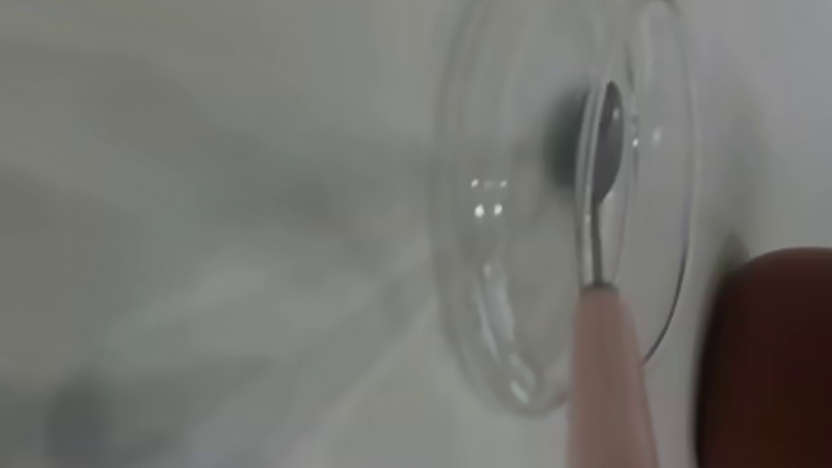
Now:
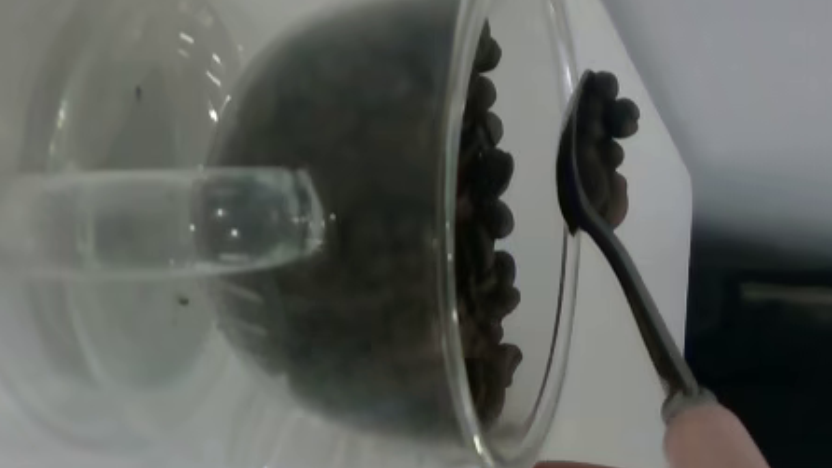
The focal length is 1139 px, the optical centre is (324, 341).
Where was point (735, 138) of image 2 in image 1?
out of view
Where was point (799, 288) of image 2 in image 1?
out of view
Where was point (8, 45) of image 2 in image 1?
out of view
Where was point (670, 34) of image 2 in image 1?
out of view
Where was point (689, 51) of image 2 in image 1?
out of view
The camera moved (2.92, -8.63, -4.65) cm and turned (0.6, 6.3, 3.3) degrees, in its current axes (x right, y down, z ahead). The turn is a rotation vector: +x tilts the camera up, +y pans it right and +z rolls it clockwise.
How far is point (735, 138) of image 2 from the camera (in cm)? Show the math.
In image 1: out of view, so can't triangulate
Depth ≈ 90.9 cm
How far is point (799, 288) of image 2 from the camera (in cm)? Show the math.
In image 1: out of view, so can't triangulate
Depth ≈ 127.7 cm
